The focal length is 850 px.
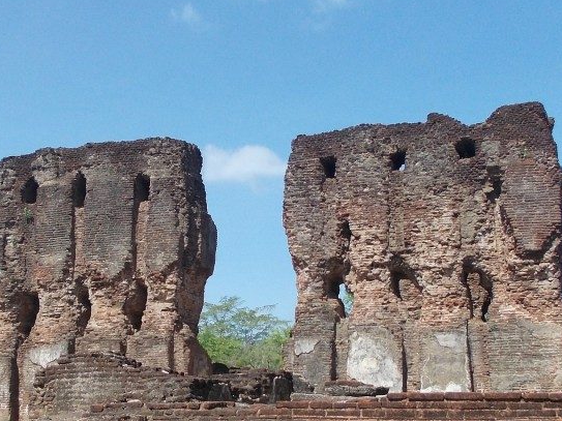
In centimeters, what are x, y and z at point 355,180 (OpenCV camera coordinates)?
(175, -70, 2025)

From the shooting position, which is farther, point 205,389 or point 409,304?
point 409,304

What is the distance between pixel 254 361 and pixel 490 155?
26.8 m

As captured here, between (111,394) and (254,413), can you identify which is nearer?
(254,413)

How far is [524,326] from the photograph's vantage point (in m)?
18.3

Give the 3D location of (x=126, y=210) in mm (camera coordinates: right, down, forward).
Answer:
(-3781, 2, 20674)

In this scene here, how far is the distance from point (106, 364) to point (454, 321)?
378 inches

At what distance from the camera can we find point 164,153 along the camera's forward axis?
67.8 feet

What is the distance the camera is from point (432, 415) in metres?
8.24

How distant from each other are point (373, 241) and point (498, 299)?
3.06 m

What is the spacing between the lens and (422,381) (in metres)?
18.3

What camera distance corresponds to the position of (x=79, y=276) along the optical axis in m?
20.8

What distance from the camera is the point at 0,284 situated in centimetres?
2141

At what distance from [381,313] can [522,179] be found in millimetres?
4301

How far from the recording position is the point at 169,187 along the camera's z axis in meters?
20.3

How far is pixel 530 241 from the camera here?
1866 cm

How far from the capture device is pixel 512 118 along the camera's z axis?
19.8 meters

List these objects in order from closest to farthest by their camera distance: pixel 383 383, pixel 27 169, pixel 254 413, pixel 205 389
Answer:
pixel 254 413 → pixel 205 389 → pixel 383 383 → pixel 27 169

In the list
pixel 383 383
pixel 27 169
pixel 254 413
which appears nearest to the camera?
pixel 254 413

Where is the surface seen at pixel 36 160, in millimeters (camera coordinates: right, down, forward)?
(-6419, -1305, 22128)

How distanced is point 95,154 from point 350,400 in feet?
45.7

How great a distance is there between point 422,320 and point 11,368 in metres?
10.00

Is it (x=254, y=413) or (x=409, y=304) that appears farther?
(x=409, y=304)
